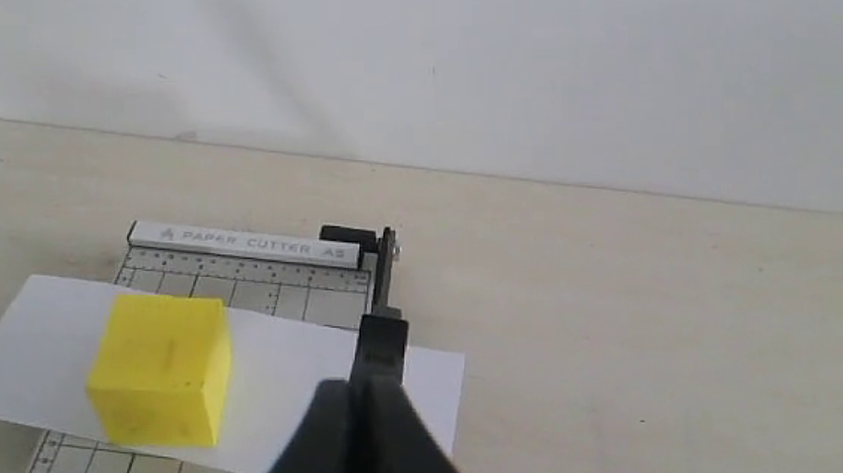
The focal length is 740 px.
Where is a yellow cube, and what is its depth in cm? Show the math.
Pixel: (159, 377)
Endpoints: (153, 444), (165, 295)
Apparent size = √((165 − 153)² + (444 − 295)²) = 149 px
True size ≈ 8.3 cm
Distance = focal length × true size / apparent size = 740 × 8.3 / 149 = 41.2 cm
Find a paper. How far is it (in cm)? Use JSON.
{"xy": [26, 377], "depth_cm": 45.0}
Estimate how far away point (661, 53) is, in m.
0.531
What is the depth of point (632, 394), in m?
0.494
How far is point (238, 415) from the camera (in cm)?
43.4
